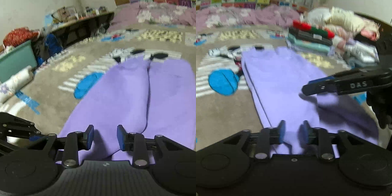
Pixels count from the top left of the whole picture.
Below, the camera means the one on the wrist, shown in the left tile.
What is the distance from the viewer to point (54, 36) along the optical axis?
122.0cm

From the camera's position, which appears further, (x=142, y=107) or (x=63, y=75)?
(x=63, y=75)

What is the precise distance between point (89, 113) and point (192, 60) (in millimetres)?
376

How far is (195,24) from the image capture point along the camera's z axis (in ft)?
2.342

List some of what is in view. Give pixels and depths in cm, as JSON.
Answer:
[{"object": "low dark shelf", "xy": [81, 28], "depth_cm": 196.6}, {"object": "folded lilac fleece garment", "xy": [152, 93], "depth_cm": 21.9}, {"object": "patterned tan cartoon-print blanket", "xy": [54, 103], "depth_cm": 31.7}, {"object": "teal plastic storage bin", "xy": [14, 63], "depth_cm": 97.3}]

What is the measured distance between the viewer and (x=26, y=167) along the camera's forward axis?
46mm

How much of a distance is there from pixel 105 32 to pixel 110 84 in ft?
5.205

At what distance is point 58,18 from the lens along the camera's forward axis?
4.920 ft

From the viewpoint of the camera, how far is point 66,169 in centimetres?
5.3

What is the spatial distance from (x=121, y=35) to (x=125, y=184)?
89.9 centimetres

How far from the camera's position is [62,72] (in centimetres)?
47.9

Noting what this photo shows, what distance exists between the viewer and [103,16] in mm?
1712

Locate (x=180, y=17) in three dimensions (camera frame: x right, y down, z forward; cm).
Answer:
(81.0, -81.6, 80.3)

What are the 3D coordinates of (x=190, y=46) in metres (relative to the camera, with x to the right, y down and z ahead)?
(0.415, -0.237, 0.391)

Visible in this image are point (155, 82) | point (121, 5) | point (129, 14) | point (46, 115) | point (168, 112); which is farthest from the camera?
point (121, 5)

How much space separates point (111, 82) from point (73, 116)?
107mm

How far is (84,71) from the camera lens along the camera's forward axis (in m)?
0.423

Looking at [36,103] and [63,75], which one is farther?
[63,75]
